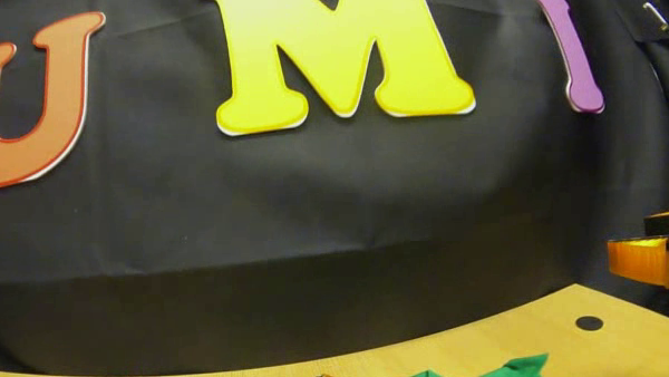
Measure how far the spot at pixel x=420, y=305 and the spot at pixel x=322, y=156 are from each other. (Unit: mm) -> roughly 255 millimetres
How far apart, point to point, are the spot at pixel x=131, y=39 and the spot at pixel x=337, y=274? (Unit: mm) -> About 447 millimetres, straight-line.
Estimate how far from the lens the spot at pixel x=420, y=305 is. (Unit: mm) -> The camera is 453 millimetres from the spot at pixel x=420, y=305.
